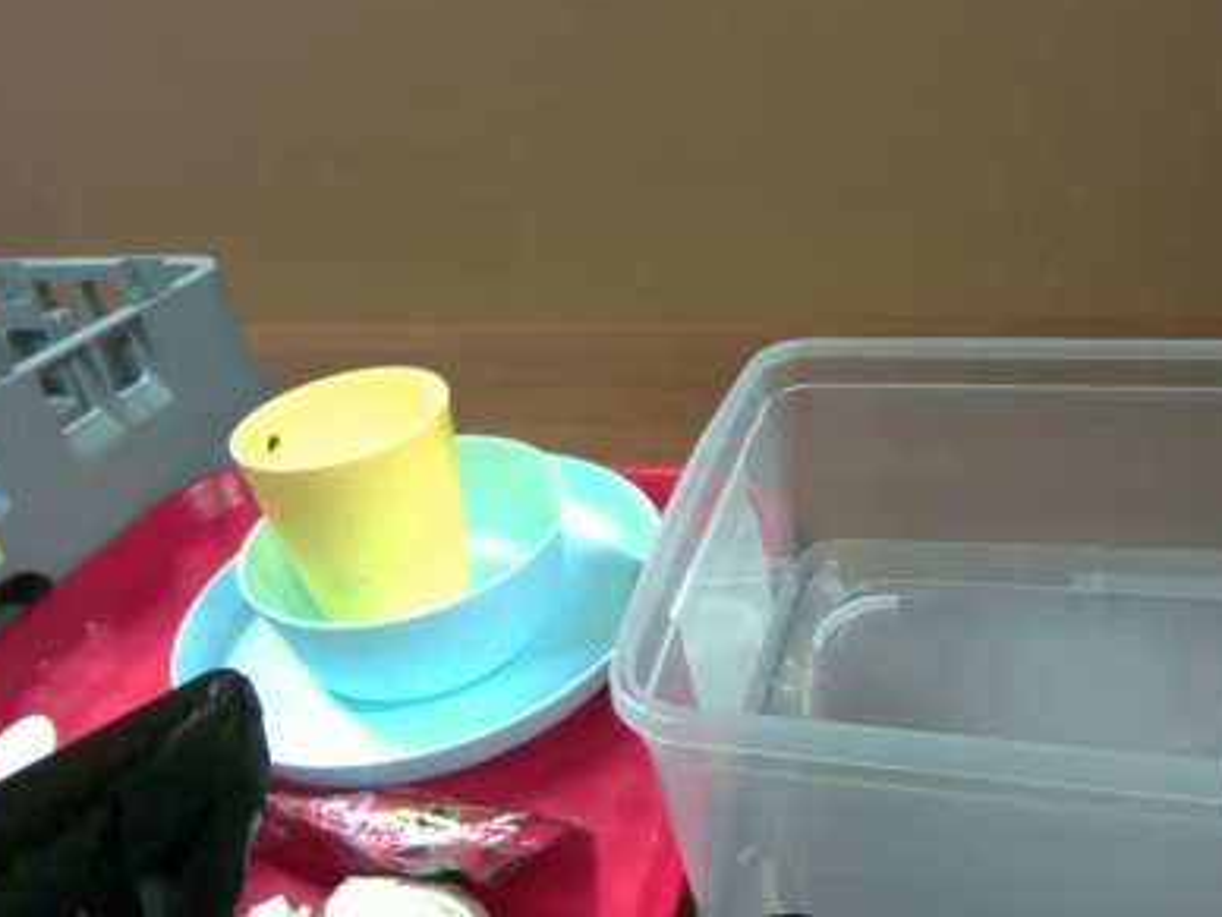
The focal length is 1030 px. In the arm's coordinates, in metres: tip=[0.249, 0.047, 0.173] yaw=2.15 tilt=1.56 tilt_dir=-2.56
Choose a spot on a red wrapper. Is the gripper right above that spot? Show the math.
Red wrapper: at (401, 833)
Going straight down, the gripper lands: below the picture
Offset right in the picture ~ -0.116 m
Offset up in the picture ~ 0.131 m
Picture right, in the arm's axes = (cos(yaw), sin(yaw)) = (cos(2.15), sin(2.15)) = (-0.547, 0.837)
Picture up, in the arm's axes = (-sin(yaw), cos(yaw)) = (-0.837, -0.547)
Move = offset right * picture right + offset up * picture up = -0.116 * (-0.547, 0.837) + 0.131 * (-0.837, -0.547) = (-0.046, -0.169) m
Goal = tip + move = (0.249, 0.047) + (-0.046, -0.169) = (0.203, -0.122) m
Length of the move = sqrt((-0.046)**2 + (-0.169)**2) = 0.175 m
Lined up (within 0.02 m)? 0.175 >= 0.02, so no
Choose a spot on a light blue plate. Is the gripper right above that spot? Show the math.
Light blue plate: at (344, 742)
Going straight down, the gripper lands: below the picture
Offset right in the picture ~ -0.150 m
Offset up in the picture ~ 0.171 m
Picture right, in the arm's axes = (cos(yaw), sin(yaw)) = (cos(2.15), sin(2.15)) = (-0.547, 0.837)
Picture up, in the arm's axes = (-sin(yaw), cos(yaw)) = (-0.837, -0.547)
Move = offset right * picture right + offset up * picture up = -0.150 * (-0.547, 0.837) + 0.171 * (-0.837, -0.547) = (-0.061, -0.219) m
Goal = tip + move = (0.249, 0.047) + (-0.061, -0.219) = (0.188, -0.172) m
Length of the move = sqrt((-0.061)**2 + (-0.219)**2) = 0.227 m
Lined up (within 0.02 m)? 0.227 >= 0.02, so no
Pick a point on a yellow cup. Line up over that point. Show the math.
Yellow cup: at (344, 445)
Going straight down, the gripper lands: below the picture
Offset right in the picture ~ -0.156 m
Offset up in the picture ~ 0.237 m
Picture right, in the arm's axes = (cos(yaw), sin(yaw)) = (cos(2.15), sin(2.15)) = (-0.547, 0.837)
Picture up, in the arm's axes = (-sin(yaw), cos(yaw)) = (-0.837, -0.547)
Move = offset right * picture right + offset up * picture up = -0.156 * (-0.547, 0.837) + 0.237 * (-0.837, -0.547) = (-0.113, -0.260) m
Goal = tip + move = (0.249, 0.047) + (-0.113, -0.260) = (0.136, -0.213) m
Length of the move = sqrt((-0.113)**2 + (-0.260)**2) = 0.283 m
Lined up already (within 0.02 m)? 0.283 >= 0.02, so no
